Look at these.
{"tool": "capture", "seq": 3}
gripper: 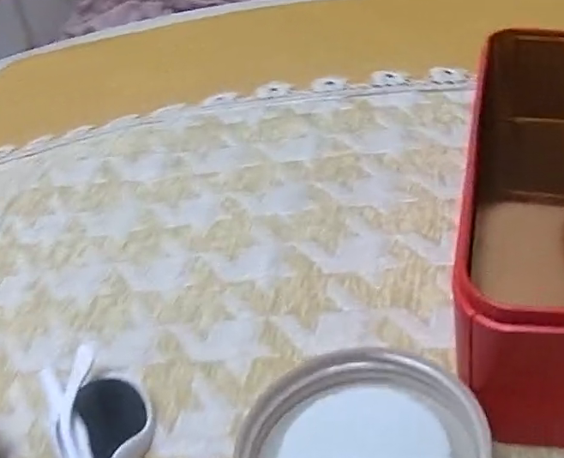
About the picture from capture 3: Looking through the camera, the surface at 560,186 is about 0.279 m away.
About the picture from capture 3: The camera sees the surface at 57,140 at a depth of 0.429 m.
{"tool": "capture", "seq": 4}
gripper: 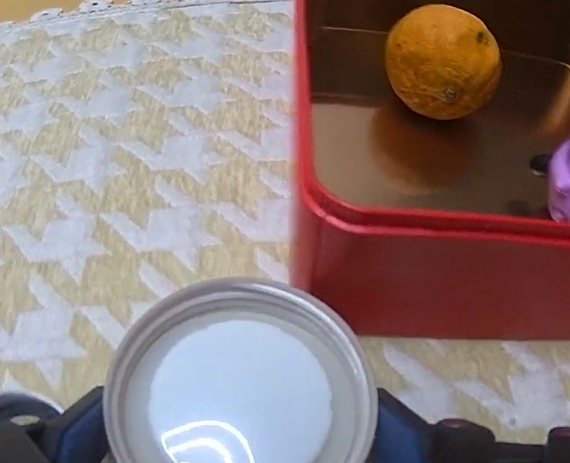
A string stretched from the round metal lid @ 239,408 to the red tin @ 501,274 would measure 0.087 m.
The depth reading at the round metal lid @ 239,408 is 0.116 m.
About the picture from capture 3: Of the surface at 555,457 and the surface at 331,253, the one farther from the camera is the surface at 331,253.
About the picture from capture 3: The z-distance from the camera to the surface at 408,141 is 0.334 m.
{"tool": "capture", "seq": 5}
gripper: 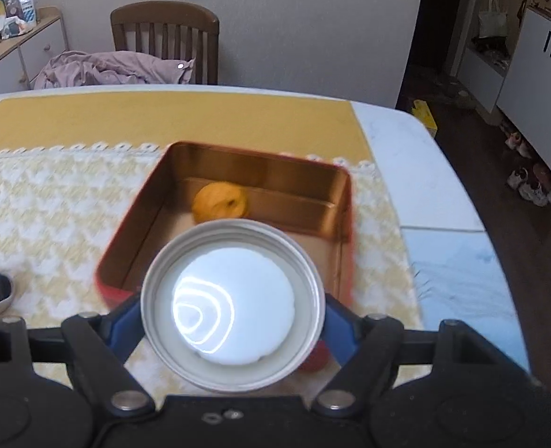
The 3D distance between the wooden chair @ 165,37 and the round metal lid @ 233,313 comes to 1.192 m.
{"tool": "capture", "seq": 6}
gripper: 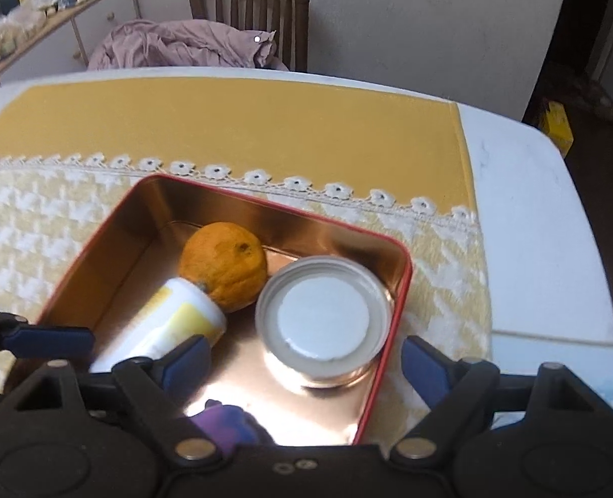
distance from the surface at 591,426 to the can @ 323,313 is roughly 0.171 m
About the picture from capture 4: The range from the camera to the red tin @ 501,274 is 0.148 m.
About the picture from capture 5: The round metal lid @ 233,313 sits 0.119 m from the camera.
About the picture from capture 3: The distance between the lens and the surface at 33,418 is 0.249 m.
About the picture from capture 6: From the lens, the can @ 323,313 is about 0.215 m away.
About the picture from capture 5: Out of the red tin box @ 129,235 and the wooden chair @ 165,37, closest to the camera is the red tin box.
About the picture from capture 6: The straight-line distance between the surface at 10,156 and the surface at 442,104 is 0.545 m.
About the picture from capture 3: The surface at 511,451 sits 0.189 m from the camera.
